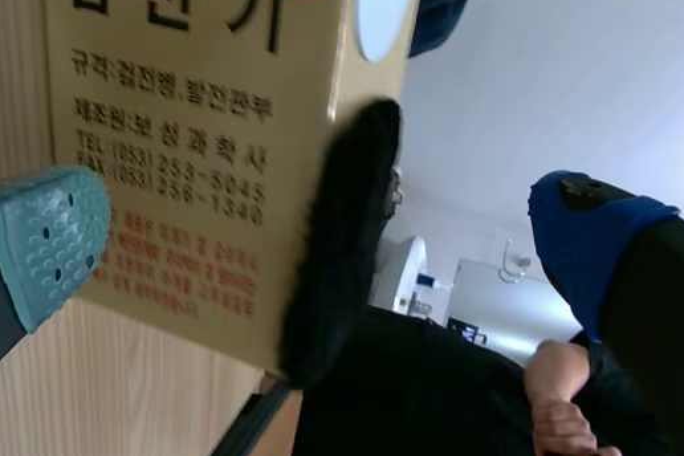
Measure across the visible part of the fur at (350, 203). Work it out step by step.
True size ≈ 10.1 cm
Edges: (305, 387), (376, 100)
Size in the image = √((376 - 305)² + (387 - 100)²) = 296 px
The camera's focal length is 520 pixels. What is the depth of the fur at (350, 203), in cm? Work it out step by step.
Distance = focal length × true size / size in the image = 520 × 10.1 / 296 = 17.7 cm
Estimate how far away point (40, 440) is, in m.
0.22
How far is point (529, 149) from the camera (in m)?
1.84
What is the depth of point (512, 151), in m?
1.90
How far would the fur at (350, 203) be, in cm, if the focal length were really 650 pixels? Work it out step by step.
Distance = focal length × true size / size in the image = 650 × 10.1 / 296 = 22.2 cm
